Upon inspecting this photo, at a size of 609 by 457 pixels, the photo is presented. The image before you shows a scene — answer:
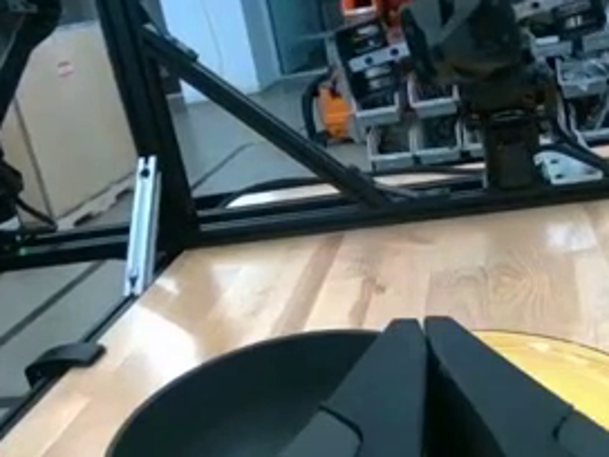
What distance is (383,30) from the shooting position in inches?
90.20

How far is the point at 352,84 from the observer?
96.17 inches

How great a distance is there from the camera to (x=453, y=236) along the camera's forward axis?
67.6 centimetres

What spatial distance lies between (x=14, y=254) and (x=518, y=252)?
56.9cm

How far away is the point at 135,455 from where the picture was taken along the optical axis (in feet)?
0.977

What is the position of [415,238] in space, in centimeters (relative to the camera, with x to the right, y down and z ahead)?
(10.7, 1.0, 69.0)

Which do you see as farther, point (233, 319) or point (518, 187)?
point (518, 187)

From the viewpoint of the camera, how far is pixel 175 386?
1.079ft

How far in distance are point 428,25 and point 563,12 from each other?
1.807 metres

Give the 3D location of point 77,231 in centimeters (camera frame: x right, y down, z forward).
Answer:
(-26.1, 0.4, 85.1)

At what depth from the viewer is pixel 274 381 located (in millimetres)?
347

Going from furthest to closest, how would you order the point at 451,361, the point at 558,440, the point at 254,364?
the point at 254,364 > the point at 451,361 > the point at 558,440

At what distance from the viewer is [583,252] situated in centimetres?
58.1

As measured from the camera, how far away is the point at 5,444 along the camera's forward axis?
48.6 cm

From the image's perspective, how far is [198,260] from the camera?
75.4 centimetres

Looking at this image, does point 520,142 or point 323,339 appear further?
point 520,142

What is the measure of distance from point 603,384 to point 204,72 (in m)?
0.498

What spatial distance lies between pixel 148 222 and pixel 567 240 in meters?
0.405

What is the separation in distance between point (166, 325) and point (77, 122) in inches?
134.63

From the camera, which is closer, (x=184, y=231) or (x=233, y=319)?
(x=233, y=319)

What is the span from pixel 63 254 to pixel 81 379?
0.307 meters

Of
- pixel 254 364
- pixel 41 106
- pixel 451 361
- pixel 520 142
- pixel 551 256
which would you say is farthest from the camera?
pixel 41 106

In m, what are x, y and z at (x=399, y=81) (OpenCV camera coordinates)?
(0.314, -0.480, 2.352)
